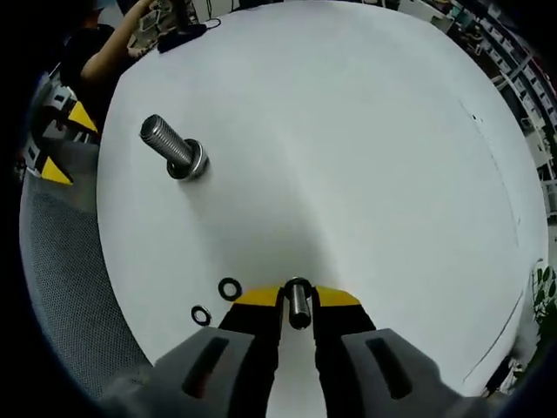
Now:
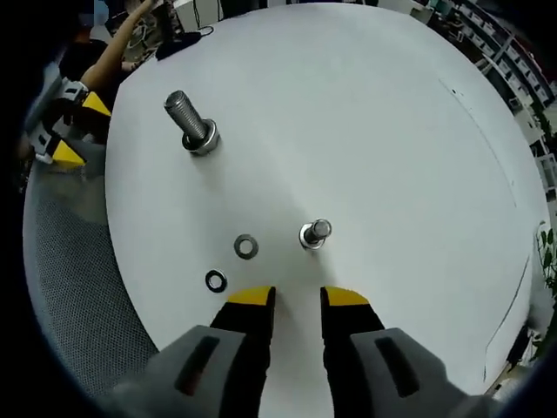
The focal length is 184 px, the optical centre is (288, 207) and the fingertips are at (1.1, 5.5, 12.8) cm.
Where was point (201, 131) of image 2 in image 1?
[186, 157]
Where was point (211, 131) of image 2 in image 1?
[198, 157]
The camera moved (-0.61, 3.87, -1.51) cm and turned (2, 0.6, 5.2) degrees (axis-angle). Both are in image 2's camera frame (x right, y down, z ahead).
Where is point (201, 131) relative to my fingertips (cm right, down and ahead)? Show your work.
Same point in image 1: (186, 157)
Lens distortion: too large to triangulate
Estimated depth ≈ 13.8 cm
Right of the camera ≈ -7.7 cm
Down from the camera ≈ -6.6 cm
Offset = (right, down, depth) − fingertips = (-7.7, -6.6, 13.8) − (1.1, 5.5, 12.8) = (-8.8, -12.1, 1.0) cm
Between the fingers? no
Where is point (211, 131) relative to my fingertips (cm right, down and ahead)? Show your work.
Same point in image 1: (198, 157)
Lens distortion: too large to triangulate
Estimated depth ≈ 14.6 cm
Right of the camera ≈ -7.0 cm
Down from the camera ≈ -6.8 cm
Offset = (right, down, depth) − fingertips = (-7.0, -6.8, 14.6) − (1.1, 5.5, 12.8) = (-8.1, -12.3, 1.8) cm
Between the fingers? no
